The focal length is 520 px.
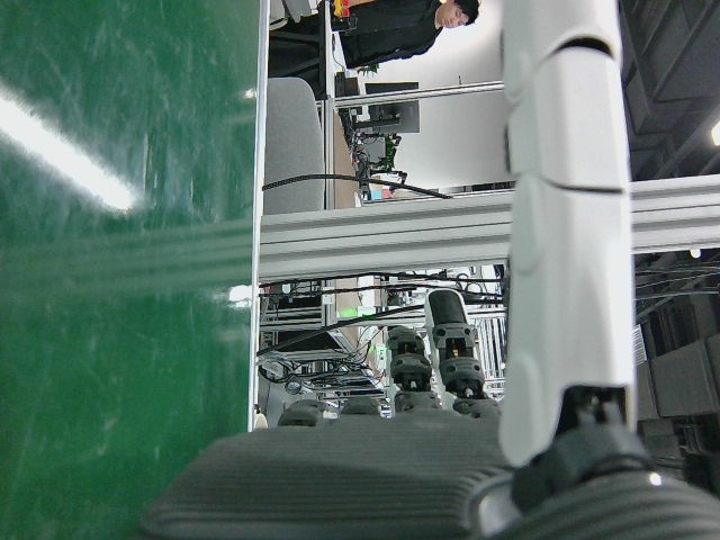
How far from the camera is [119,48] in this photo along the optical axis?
0.606 feet

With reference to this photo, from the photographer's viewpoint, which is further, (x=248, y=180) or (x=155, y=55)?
(x=248, y=180)

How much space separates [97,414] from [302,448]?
3.87 inches

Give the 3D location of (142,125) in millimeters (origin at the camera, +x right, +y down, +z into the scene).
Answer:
(-84, -57, 200)

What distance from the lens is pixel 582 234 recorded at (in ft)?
0.231

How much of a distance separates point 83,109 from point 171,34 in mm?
94

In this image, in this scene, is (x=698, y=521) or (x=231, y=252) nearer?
(x=698, y=521)

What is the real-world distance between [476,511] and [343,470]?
22 millimetres

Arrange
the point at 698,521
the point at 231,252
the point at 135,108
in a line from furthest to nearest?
the point at 231,252 > the point at 135,108 > the point at 698,521

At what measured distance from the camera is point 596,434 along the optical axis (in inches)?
2.63

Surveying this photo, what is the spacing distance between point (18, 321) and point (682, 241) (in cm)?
50.0

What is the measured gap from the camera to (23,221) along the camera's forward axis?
12.9cm

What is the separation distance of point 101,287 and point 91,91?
0.062 metres

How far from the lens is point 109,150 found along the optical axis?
0.573 feet

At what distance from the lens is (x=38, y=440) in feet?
0.433

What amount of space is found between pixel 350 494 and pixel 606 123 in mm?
65

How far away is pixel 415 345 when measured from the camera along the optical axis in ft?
0.799

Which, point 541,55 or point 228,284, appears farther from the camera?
point 228,284

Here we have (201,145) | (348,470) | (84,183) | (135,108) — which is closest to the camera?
(348,470)

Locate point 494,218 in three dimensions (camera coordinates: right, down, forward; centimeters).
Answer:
(12.4, -5.2, 48.9)

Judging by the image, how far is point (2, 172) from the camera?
12.4 centimetres

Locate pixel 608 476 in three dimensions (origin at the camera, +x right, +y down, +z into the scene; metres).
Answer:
(0.031, 0.025, 0.064)

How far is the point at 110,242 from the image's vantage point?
17.3 centimetres
